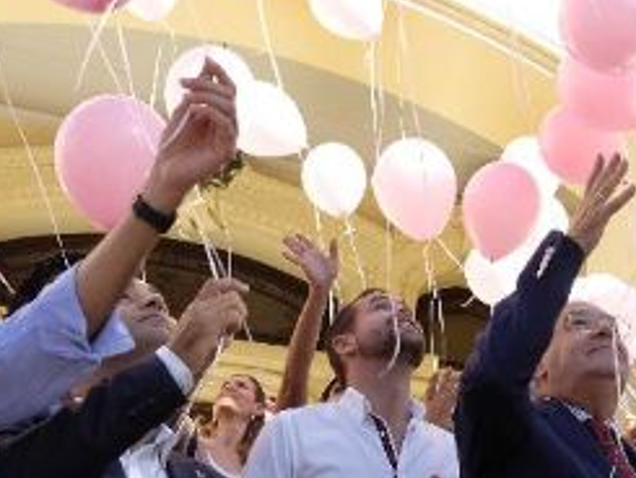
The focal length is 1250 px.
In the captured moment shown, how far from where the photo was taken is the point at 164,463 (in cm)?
279

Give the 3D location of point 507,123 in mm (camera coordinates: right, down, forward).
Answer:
(1257, -768, 8241)

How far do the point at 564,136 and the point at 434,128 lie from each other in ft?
12.6

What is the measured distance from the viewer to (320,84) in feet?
28.9

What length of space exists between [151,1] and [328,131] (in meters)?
3.75

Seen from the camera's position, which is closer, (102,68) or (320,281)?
(320,281)

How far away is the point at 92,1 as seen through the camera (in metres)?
3.70

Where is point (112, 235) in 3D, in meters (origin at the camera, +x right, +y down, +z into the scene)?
(-0.32, -0.01, 2.08)

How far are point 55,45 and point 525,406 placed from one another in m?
6.68

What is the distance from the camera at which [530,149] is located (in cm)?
563

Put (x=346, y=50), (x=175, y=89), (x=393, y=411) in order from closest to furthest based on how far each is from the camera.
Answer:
(x=393, y=411), (x=175, y=89), (x=346, y=50)

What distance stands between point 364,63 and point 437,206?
2.75 metres

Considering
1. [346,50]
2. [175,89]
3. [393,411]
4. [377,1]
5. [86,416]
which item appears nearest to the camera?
[86,416]

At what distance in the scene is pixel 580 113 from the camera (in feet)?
16.4

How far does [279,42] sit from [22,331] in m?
6.03

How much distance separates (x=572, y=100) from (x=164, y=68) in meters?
3.87

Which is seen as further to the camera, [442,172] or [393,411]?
[442,172]

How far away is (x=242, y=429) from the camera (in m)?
4.31

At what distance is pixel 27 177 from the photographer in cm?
921

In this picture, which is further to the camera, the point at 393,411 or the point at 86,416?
the point at 393,411

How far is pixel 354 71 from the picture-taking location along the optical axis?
8.01 metres

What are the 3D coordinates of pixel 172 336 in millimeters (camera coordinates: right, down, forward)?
(-268, 183, 2469)

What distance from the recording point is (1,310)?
30.4 feet
